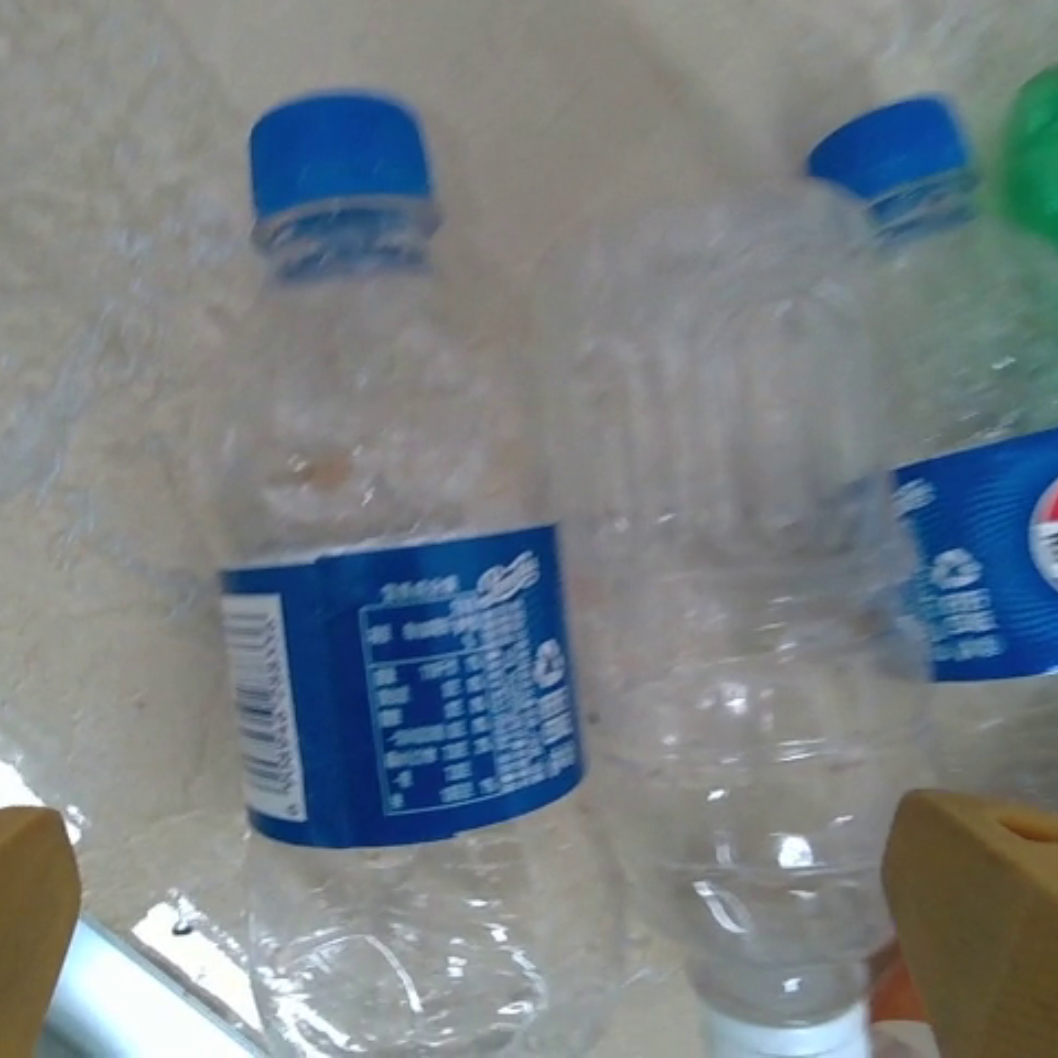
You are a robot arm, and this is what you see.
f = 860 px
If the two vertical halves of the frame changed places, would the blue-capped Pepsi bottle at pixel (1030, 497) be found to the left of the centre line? yes
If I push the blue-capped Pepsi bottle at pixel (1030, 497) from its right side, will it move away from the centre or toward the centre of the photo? toward the centre
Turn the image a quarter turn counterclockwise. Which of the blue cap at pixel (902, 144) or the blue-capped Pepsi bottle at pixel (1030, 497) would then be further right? the blue-capped Pepsi bottle
